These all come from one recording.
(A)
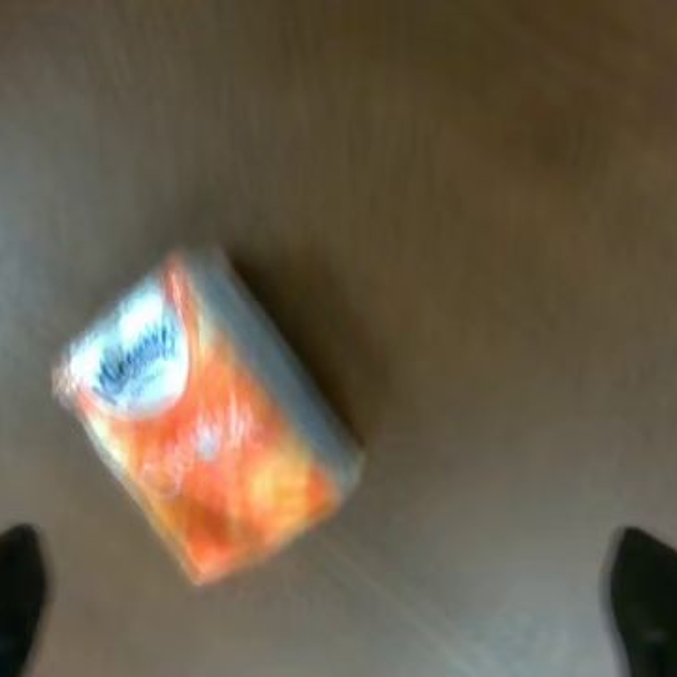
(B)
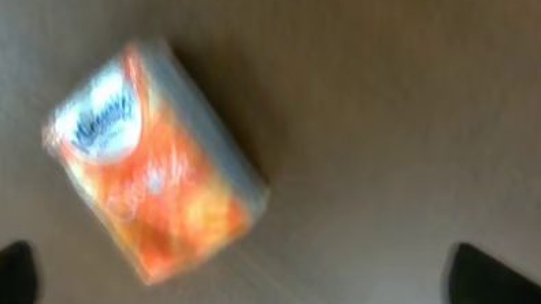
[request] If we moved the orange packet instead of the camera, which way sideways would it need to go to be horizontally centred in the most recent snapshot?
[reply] right
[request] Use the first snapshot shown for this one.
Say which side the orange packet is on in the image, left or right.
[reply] left
